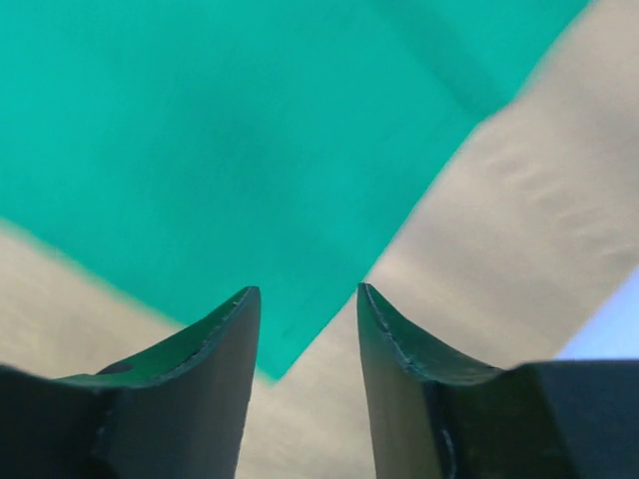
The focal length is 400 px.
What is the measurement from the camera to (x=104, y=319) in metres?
0.273

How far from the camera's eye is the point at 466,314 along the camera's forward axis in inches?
11.49

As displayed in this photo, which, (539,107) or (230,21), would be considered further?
(539,107)

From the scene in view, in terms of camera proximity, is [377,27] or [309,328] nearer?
[377,27]

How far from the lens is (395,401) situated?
0.067 meters

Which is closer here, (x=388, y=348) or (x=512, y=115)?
(x=388, y=348)

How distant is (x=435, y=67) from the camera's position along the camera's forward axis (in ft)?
0.772

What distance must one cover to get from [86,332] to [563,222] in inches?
13.54

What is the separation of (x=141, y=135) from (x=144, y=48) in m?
0.048

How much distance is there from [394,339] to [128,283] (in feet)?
0.748

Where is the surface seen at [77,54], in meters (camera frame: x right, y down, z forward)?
(-0.136, -0.105, 0.218)

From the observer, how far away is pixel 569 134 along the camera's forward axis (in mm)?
255

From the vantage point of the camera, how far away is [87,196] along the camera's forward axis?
24.4 centimetres

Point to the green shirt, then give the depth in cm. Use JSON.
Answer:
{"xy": [251, 150], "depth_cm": 24.3}

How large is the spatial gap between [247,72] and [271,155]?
49mm

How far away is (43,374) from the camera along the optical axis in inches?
11.12

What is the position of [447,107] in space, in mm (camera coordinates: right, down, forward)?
(78, -84, 243)

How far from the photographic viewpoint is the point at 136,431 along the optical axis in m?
0.054
